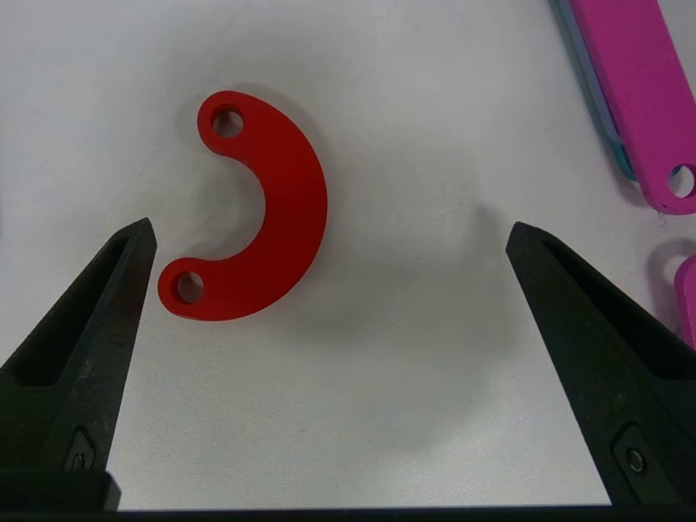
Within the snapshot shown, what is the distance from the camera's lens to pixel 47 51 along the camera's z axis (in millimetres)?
137

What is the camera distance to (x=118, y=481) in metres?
0.138

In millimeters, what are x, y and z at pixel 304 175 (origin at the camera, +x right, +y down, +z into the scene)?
(-13, -25, 135)

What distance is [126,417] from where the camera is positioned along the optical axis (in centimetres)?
13.9

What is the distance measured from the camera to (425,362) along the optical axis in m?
0.144

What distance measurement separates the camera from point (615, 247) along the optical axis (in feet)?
0.481

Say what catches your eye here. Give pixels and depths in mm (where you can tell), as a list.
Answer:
- red half-ring (296, 211)
- pink strip (644, 101): 137 mm

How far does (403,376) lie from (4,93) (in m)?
0.153

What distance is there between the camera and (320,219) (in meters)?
0.135

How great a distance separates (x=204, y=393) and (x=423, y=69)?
11.9 centimetres

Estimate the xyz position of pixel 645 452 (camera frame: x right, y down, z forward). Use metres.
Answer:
(0.047, 0.030, 0.079)

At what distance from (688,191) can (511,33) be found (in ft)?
0.229

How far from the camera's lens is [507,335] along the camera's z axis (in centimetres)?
14.5

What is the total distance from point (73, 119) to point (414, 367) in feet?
0.427

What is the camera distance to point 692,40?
5.83 inches
